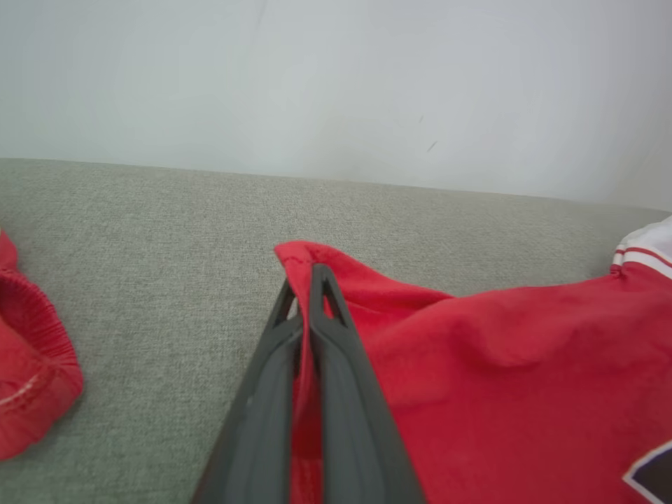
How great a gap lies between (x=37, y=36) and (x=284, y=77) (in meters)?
0.259

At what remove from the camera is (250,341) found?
14.7 cm

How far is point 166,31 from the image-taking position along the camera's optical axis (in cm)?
33.3

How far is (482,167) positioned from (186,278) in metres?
0.503

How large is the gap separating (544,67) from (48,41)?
1.975 feet

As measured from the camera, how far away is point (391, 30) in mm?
395

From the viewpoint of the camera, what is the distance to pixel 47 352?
11.5cm

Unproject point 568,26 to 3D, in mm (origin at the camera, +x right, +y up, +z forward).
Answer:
(302, 292, 451)

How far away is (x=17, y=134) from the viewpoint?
1.127 ft

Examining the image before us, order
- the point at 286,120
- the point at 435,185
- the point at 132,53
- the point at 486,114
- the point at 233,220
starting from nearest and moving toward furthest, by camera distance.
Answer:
the point at 233,220 → the point at 132,53 → the point at 286,120 → the point at 486,114 → the point at 435,185

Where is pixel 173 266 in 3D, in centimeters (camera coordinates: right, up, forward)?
(-8.5, -0.8, 17.2)

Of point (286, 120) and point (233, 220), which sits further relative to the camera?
point (286, 120)

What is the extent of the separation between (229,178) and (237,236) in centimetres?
10.8

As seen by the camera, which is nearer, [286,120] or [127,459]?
[127,459]

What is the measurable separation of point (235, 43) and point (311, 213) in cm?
24.5

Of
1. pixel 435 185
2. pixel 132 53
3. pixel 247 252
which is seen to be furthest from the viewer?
pixel 435 185

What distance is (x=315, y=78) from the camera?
0.403 metres

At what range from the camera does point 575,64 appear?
48.5 centimetres

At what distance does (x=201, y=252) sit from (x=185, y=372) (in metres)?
0.076

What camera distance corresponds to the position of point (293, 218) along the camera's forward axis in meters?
0.242

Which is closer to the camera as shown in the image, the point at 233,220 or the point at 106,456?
the point at 106,456

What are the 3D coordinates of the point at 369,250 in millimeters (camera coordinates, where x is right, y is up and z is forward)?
(21, 1, 227)

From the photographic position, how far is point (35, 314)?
0.121 m
